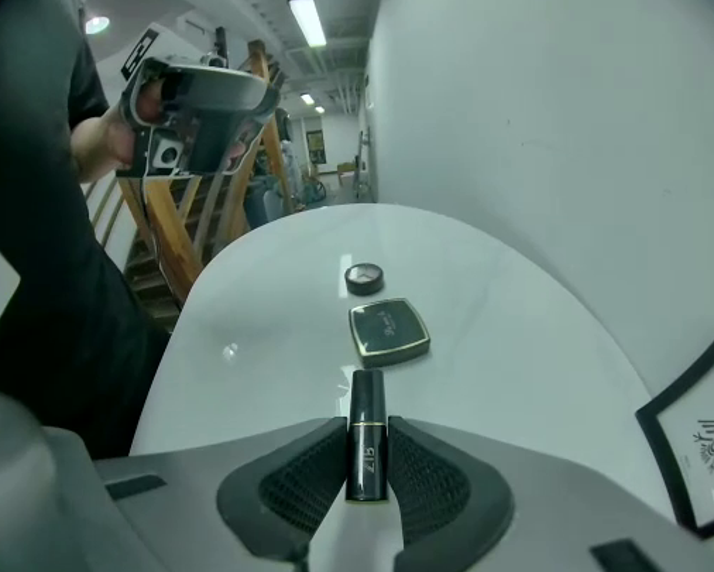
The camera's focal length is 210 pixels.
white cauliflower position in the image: no white cauliflower in view
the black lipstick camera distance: 9.4 cm
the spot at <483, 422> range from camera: 12.4 cm
